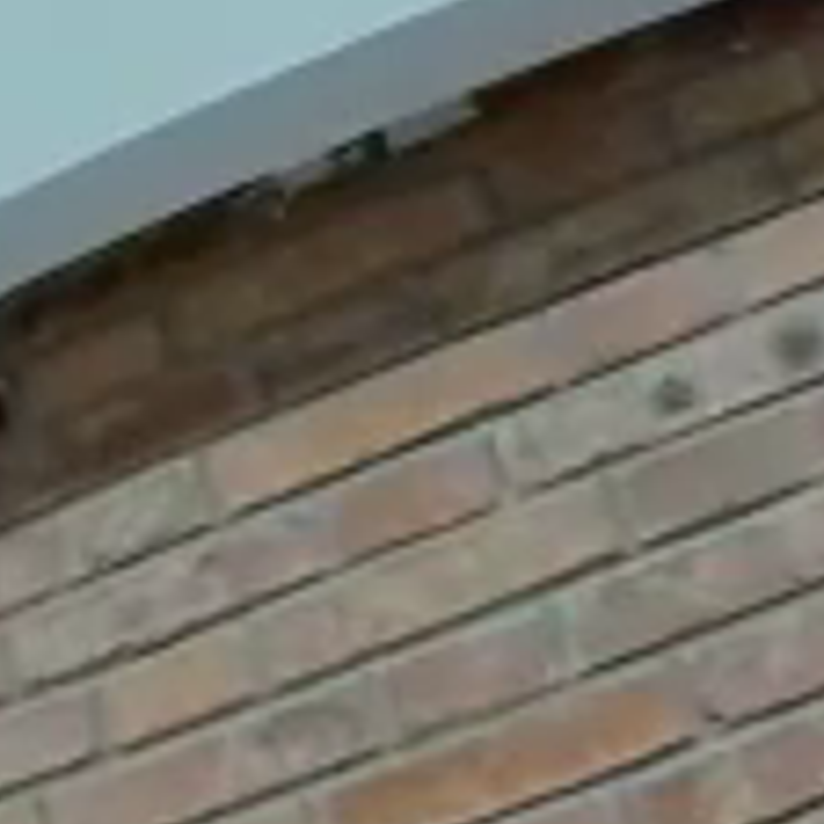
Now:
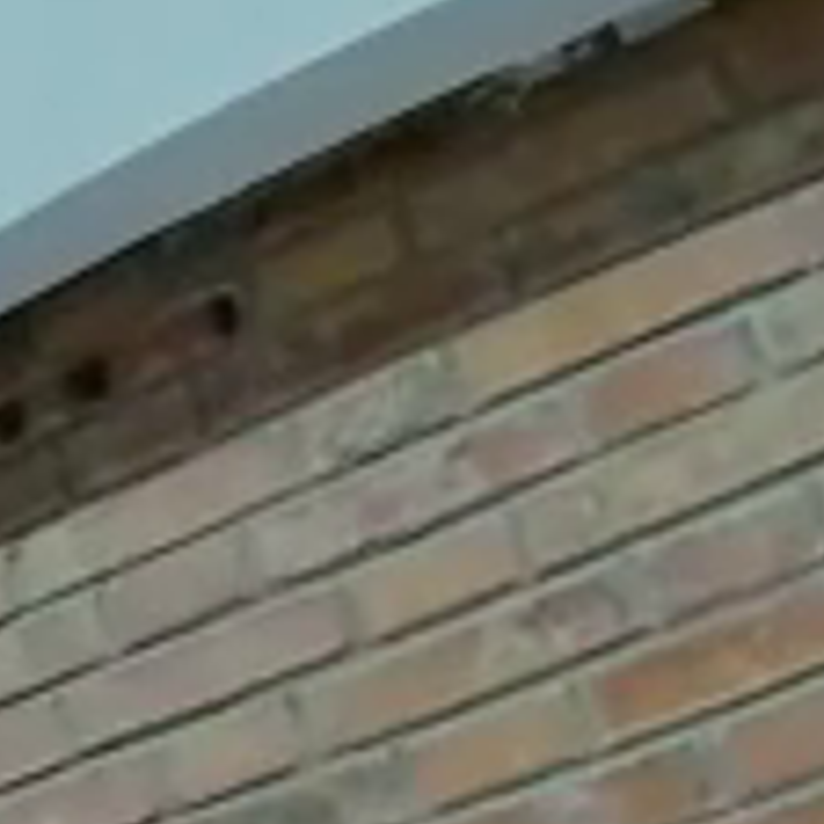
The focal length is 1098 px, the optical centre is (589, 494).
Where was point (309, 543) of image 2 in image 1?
[63, 646]
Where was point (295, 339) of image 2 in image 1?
[58, 440]
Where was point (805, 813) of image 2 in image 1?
out of view
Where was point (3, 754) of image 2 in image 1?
out of view
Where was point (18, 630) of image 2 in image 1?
out of view
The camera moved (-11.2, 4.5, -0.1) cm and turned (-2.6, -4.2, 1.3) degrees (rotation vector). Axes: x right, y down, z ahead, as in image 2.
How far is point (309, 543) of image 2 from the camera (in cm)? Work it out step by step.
Match in image 1: (63, 646)
Lens distortion: too large to triangulate
Estimated depth ≈ 72.5 cm
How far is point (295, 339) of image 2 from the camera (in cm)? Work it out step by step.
Match in image 1: (58, 440)
Lens distortion: too large to triangulate
Estimated depth ≈ 74.4 cm
